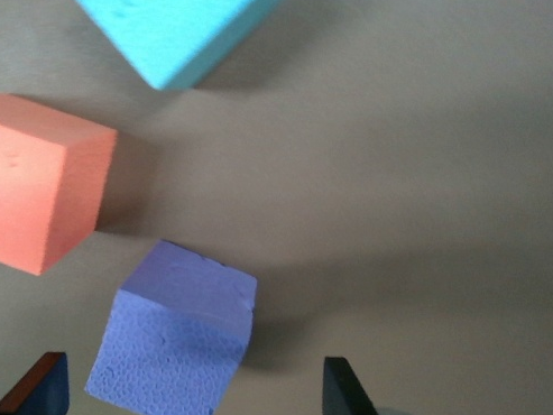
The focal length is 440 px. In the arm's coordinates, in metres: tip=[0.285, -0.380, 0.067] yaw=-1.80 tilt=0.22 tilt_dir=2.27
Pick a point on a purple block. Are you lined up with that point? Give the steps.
Purple block: at (174, 339)
Spot straight below the gripper: (205, 349)
Gap right in the picture ≈ -0.013 m
Gap up in the picture ≈ 0.004 m
Picture right, in the arm's axes = (cos(yaw), sin(yaw)) = (cos(-1.80), sin(-1.80)) = (-0.227, -0.974)
Picture up, in the arm's axes = (-sin(yaw), cos(yaw)) = (0.974, -0.227)
Move = gap right × picture right + gap up × picture up = -0.013 × (-0.227, -0.974) + 0.004 × (0.974, -0.227) = (0.007, 0.012) m
Goal = tip + move = (0.285, -0.380) + (0.007, 0.012) = (0.292, -0.368) m
Distance to move = √(0.007² + 0.012²) = 0.014 m
Lined up (within 0.02 m)? 0.014 < 0.02, so yes
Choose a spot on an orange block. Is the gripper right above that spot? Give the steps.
Orange block: at (7, 182)
Spot straight below the gripper: (205, 349)
Gap right in the picture ≈ -0.076 m
Gap up in the picture ≈ 0.072 m
Picture right, in the arm's axes = (cos(yaw), sin(yaw)) = (cos(-1.80), sin(-1.80)) = (-0.227, -0.974)
Picture up, in the arm's axes = (-sin(yaw), cos(yaw)) = (0.974, -0.227)
Move = gap right × picture right + gap up × picture up = -0.076 × (-0.227, -0.974) + 0.072 × (0.974, -0.227) = (0.087, 0.058) m
Goal = tip + move = (0.285, -0.380) + (0.087, 0.058) = (0.372, -0.322) m
Distance to move = √(0.087² + 0.058²) = 0.105 m
Lined up (within 0.02 m)? 0.105 ≥ 0.02, so no
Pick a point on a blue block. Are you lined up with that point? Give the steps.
Blue block: at (165, 3)
Spot straight below the gripper: (205, 349)
Gap right in the picture ≈ -0.009 m
Gap up in the picture ≈ 0.134 m
Picture right, in the arm's axes = (cos(yaw), sin(yaw)) = (cos(-1.80), sin(-1.80)) = (-0.227, -0.974)
Picture up, in the arm's axes = (-sin(yaw), cos(yaw)) = (0.974, -0.227)
Move = gap right × picture right + gap up × picture up = -0.009 × (-0.227, -0.974) + 0.134 × (0.974, -0.227) = (0.133, -0.022) m
Goal = tip + move = (0.285, -0.380) + (0.133, -0.022) = (0.418, -0.402) m
Distance to move = √(0.133² + (-0.022)²) = 0.135 m
Lined up (within 0.02 m)? 0.135 ≥ 0.02, so no
